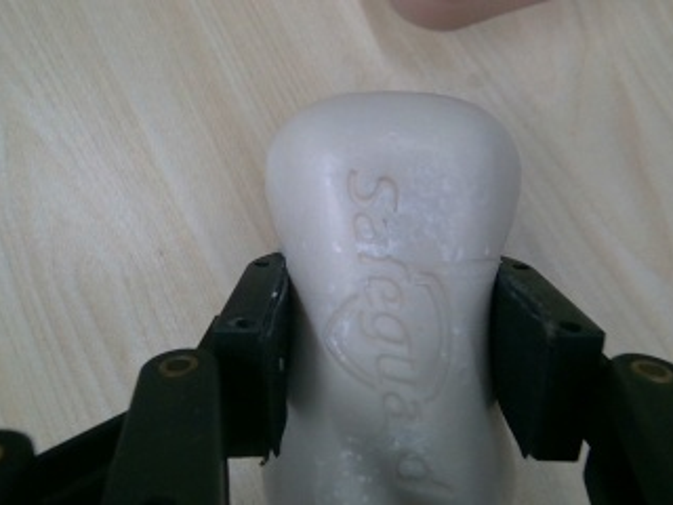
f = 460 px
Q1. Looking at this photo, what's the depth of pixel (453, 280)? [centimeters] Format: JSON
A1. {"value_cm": 7.2}

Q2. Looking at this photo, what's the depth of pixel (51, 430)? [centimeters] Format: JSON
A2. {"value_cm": 14.2}

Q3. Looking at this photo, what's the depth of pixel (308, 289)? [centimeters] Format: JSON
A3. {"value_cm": 7.5}

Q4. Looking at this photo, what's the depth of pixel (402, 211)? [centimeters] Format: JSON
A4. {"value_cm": 7.1}

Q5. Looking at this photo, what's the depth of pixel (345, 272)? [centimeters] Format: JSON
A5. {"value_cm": 7.1}

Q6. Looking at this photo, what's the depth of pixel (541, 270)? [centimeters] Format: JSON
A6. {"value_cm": 15.0}

